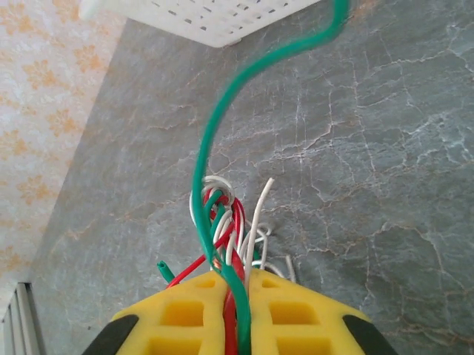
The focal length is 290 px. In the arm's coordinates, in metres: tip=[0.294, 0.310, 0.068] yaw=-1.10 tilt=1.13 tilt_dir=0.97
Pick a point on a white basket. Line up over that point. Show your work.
White basket: at (211, 22)
Going straight down, the gripper lands at: (326, 292)
Error right in the image ≈ -0.042 m
Error up in the image ≈ 0.183 m
Image right, in the arm's axes = (cos(yaw), sin(yaw)) = (cos(-1.10), sin(-1.10)) = (0.454, -0.891)
Image up, in the arm's axes = (-sin(yaw), cos(yaw)) = (0.891, 0.454)
Move = error right * image right + error up * image up = -0.042 * (0.454, -0.891) + 0.183 * (0.891, 0.454) = (0.144, 0.121) m
Target = tip + move = (0.294, 0.310) + (0.144, 0.121) = (0.438, 0.431) m
Length of the move = sqrt(0.144^2 + 0.121^2) = 0.188 m
Lined up to begin with (within 0.02 m)? 0.188 >= 0.02, so no
